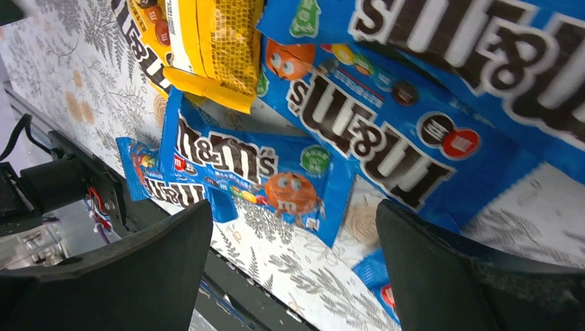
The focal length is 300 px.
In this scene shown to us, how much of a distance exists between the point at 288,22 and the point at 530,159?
0.332ft

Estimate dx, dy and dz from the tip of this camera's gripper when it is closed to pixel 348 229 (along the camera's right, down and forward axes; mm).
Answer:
(33, 18, 28)

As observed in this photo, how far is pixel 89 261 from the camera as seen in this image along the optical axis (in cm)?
7.3

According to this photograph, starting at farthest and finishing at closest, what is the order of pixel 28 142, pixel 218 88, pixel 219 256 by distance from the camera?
1. pixel 28 142
2. pixel 219 256
3. pixel 218 88

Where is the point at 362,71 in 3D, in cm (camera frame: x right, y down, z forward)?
(2.8, -4.1, 12.4)

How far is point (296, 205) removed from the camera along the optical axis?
0.177 metres

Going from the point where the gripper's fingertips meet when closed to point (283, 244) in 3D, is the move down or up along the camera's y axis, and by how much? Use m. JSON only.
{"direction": "down", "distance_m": 0.037}

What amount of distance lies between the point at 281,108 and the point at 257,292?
0.585 feet

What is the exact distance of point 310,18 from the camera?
102 mm

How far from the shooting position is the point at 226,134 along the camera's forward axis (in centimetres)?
17.1

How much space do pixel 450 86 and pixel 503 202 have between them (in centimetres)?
6.0

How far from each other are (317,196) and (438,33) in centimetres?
10.6

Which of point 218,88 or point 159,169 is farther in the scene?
point 159,169

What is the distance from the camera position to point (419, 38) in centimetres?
8.6

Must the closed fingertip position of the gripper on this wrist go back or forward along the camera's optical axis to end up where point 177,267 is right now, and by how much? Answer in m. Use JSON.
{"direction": "back", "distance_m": 0.045}

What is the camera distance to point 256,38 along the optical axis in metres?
0.147

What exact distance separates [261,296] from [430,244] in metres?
0.210

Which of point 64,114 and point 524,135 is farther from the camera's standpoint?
point 64,114

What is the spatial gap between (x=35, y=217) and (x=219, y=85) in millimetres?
350

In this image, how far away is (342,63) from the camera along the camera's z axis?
0.128 meters

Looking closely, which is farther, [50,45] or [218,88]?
[50,45]

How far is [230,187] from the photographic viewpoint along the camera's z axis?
195 millimetres

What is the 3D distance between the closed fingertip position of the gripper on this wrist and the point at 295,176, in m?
0.022

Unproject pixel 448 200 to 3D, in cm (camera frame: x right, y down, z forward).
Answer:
(6.5, 1.3, 12.7)

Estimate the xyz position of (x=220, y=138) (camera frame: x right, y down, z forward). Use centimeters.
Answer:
(-4.3, -1.8, 17.1)

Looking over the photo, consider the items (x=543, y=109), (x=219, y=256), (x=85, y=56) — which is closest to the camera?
(x=543, y=109)

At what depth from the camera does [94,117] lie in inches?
13.65
